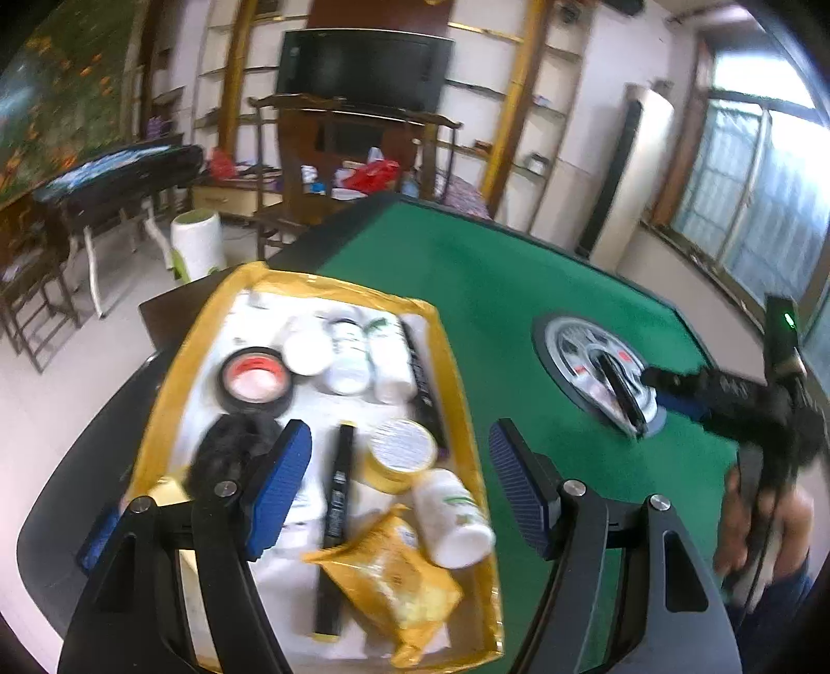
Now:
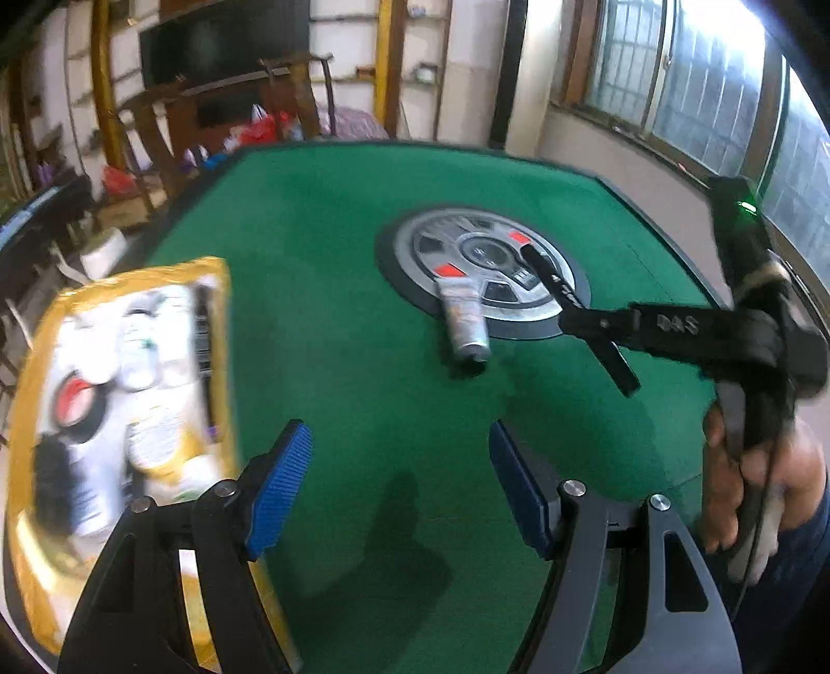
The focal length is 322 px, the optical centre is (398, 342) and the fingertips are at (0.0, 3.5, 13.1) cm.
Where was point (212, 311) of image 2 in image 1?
[422, 349]
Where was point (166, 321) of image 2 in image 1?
[389, 343]
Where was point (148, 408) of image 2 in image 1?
[362, 415]
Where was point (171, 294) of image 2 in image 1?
[390, 320]
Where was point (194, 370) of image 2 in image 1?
[411, 395]
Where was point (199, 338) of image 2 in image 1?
[415, 369]
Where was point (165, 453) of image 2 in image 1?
[413, 462]
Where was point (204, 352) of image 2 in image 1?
[421, 383]
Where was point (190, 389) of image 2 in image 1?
[401, 410]
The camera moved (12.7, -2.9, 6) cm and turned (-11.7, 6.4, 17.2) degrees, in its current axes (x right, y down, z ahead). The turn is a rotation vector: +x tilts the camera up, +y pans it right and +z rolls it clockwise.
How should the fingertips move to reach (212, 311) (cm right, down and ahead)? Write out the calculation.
In image 1: (422, 349)
Lens distortion: too large to triangulate
Estimated depth ≈ 21.1 cm
Right of the camera ≈ -13.9 cm
Down from the camera ≈ -2.3 cm
From the fingertips = (right, down, depth) − fingertips = (-13.9, -2.3, 21.1) − (0.0, 3.5, 13.1) = (-13.9, -5.8, 8.0) cm
Between the fingers? no
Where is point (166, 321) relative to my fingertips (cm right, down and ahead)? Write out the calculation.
In image 1: (389, 343)
Lens distortion: too large to triangulate
Estimated depth ≈ 19.5 cm
Right of the camera ≈ -17.4 cm
Down from the camera ≈ -1.6 cm
From the fingertips = (right, down, depth) − fingertips = (-17.4, -1.6, 19.5) − (0.0, 3.5, 13.1) = (-17.4, -5.1, 6.4) cm
Between the fingers? no
